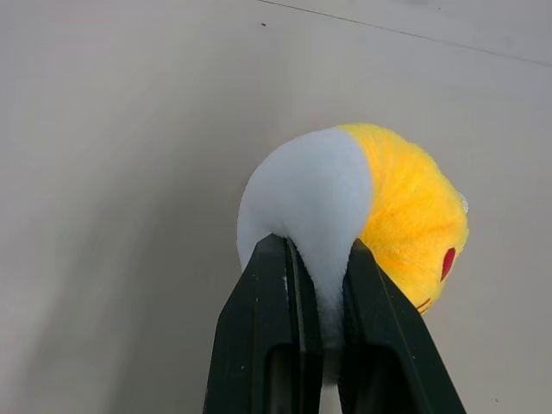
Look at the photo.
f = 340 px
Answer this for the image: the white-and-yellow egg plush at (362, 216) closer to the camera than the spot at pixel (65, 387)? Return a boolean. True
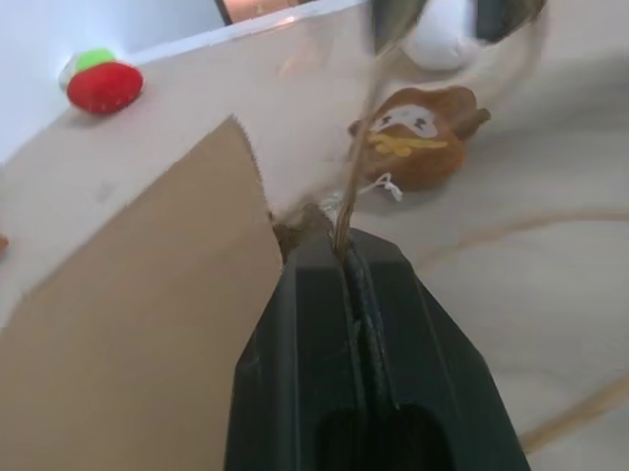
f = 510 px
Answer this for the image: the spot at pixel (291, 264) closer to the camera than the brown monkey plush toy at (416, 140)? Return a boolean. True
